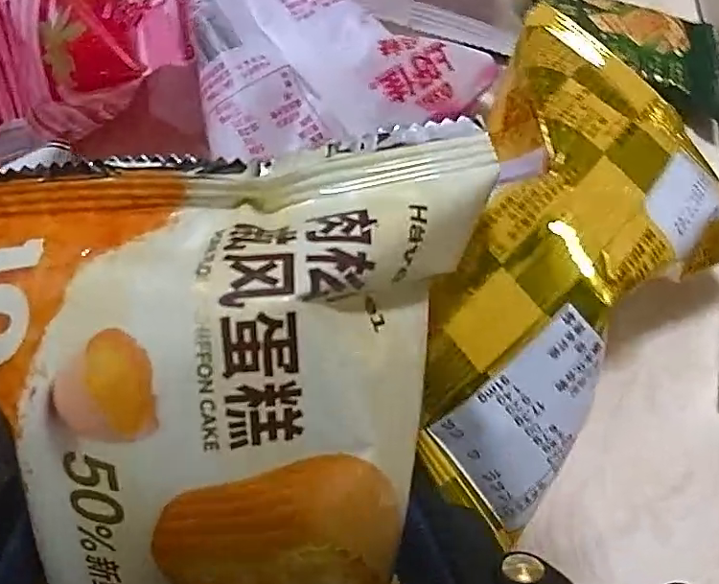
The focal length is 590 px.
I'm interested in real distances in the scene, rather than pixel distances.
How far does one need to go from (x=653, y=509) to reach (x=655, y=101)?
0.313 ft

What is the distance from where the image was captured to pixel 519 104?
0.122 m

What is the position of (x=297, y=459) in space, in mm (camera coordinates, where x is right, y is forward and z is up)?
(-8, 78, -23)

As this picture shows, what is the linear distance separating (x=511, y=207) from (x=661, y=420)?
0.236 ft

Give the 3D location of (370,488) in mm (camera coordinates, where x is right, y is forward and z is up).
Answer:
(2, 82, -28)

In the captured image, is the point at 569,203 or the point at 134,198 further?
the point at 569,203

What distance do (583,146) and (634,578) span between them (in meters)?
0.099

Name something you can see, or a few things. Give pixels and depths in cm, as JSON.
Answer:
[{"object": "chiffon cake packet", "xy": [236, 404], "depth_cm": 7.5}]

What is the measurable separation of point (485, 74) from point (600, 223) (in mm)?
68

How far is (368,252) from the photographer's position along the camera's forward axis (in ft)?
0.252

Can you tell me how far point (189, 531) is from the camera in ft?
0.250

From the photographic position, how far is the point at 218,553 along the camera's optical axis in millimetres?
77

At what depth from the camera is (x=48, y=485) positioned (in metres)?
0.072

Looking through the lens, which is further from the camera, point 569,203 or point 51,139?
point 51,139

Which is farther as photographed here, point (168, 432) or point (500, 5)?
point (500, 5)

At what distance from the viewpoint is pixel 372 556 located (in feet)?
0.277

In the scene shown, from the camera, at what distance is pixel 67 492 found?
0.073 m

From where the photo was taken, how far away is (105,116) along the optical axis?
0.140m
